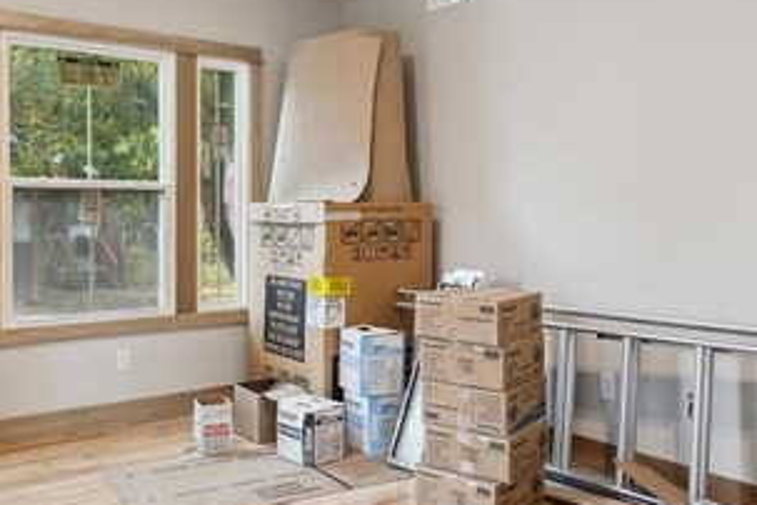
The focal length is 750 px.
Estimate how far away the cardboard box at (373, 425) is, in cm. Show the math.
Opposite edges: (373, 395), (373, 457)
Real size ≈ 30.5 cm
Apparent size = 457 - 395 = 62 px
Distance = focal length × real size / apparent size = 750 × 30.5 / 62 = 369.0 cm
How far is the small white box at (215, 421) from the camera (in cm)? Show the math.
Opposite edges: (212, 396), (212, 454)
Real size ≈ 28.2 cm
Apparent size = 454 - 396 = 58 px
Distance = focal length × real size / apparent size = 750 × 28.2 / 58 = 364.7 cm
